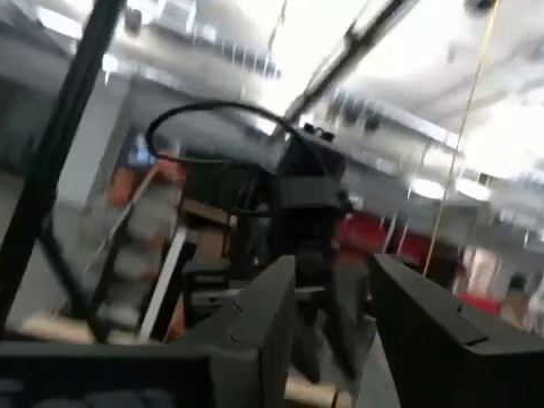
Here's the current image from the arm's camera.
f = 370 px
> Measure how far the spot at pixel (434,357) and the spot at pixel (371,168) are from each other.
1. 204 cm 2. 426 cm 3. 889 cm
2.
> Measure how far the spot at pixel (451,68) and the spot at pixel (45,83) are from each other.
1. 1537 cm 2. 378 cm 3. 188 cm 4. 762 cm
2.
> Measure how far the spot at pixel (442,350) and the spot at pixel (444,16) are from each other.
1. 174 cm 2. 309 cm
2.
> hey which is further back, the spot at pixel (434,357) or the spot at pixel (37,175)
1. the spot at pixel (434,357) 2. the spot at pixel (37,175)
2.
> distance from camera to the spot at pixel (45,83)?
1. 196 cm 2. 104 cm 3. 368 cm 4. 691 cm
3.
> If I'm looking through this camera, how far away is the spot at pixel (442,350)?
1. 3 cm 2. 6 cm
2.
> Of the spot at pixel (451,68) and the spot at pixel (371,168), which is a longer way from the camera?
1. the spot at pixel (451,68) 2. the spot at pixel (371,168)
2.
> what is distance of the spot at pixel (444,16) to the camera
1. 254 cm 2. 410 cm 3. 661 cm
1.
